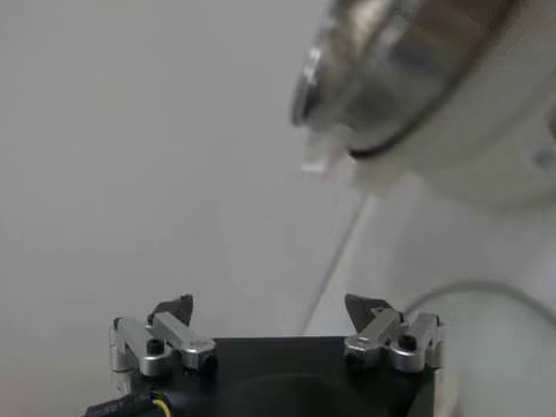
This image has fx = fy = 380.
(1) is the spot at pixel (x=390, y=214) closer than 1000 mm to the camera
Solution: Yes
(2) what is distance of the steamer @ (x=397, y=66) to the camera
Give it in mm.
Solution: 258 mm.
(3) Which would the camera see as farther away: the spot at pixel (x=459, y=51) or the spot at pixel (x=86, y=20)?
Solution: Probably the spot at pixel (x=86, y=20).
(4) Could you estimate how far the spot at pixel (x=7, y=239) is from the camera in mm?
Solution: Approximately 606 mm.
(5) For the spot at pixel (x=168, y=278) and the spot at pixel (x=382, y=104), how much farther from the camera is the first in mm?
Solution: Close to 383 mm.
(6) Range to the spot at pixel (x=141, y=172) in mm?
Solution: Somewhere near 628 mm.
